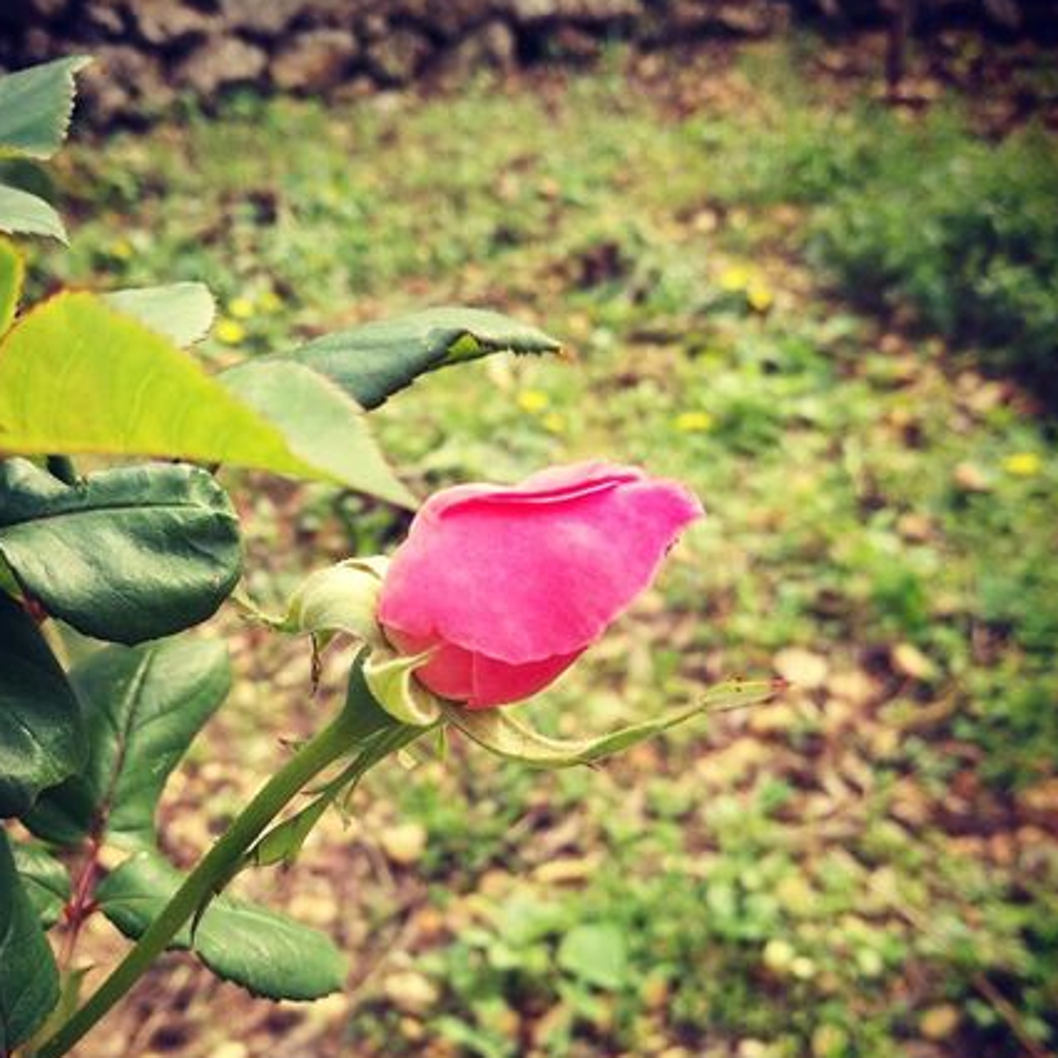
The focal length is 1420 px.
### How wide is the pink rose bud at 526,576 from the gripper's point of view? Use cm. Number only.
2.5

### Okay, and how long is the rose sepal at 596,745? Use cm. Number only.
4.3

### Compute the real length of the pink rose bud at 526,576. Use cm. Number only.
4.0

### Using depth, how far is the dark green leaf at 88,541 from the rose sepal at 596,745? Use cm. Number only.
6.5

